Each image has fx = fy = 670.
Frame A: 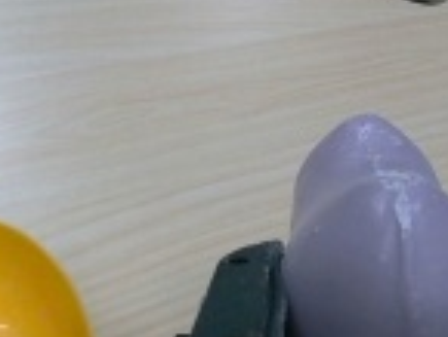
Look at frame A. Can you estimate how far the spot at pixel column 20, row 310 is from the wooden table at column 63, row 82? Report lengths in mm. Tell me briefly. About 189 millimeters apart.
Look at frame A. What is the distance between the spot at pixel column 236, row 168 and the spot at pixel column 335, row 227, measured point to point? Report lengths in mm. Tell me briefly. Just about 272 millimeters.
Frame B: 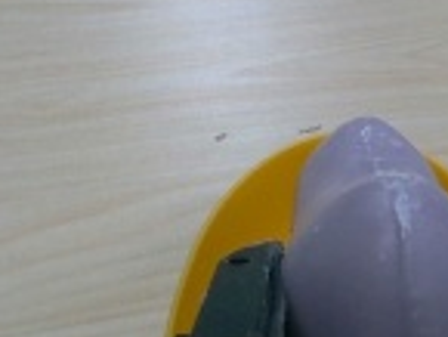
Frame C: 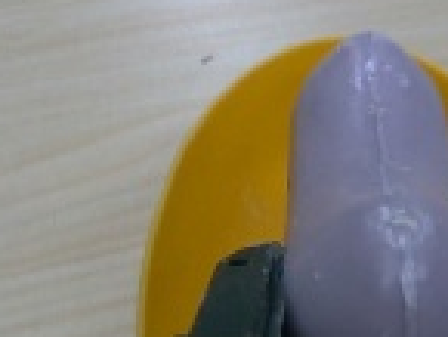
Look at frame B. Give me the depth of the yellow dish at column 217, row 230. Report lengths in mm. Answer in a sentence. The yellow dish at column 217, row 230 sits about 166 millimeters away.
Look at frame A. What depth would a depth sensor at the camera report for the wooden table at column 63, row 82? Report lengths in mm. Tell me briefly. Roughly 403 millimeters from the viewpoint.
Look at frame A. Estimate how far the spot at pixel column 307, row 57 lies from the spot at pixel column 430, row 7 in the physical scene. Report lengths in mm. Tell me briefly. Around 137 millimeters.
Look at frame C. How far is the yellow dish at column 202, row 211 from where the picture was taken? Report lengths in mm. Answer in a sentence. It's 155 millimeters away.
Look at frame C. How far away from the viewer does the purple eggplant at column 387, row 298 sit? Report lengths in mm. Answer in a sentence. That's 76 millimeters.
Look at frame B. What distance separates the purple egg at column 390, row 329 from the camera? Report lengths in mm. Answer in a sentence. The camera is 76 millimeters from the purple egg at column 390, row 329.
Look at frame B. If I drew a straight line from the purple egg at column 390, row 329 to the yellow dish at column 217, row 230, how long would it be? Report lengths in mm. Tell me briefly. Straight line: 93 millimeters.
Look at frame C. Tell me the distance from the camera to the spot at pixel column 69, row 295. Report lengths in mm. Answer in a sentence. That's 194 millimeters.
